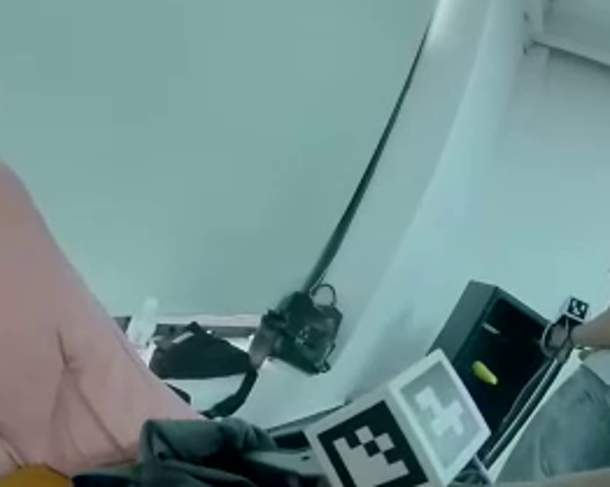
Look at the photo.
depth from camera for pixel <427, 464>
Answer in m. Digits only.
0.168
what's the real distance pixel <373, 371> to pixel <215, 353>
Answer in m. Digits only.
1.422
Find the distance between pixel <373, 371> and the camera. Answer in m. Digits only.
2.147
How far away does pixel <422, 154> sit from the point where this was shot (m)? Digits only.
1.534
Which one's further back, pixel <215, 353> or pixel <389, 481>?
pixel <215, 353>
Depth estimate for pixel <392, 471>, please. Answer in m. Digits only.
0.177
Guess how far pixel <222, 399> is from the lens. Answer in m. Digits only.
0.950
Not the pixel distance, the real one: how far is pixel <222, 399> from pixel <389, 481> (m)? Digits only.
0.884
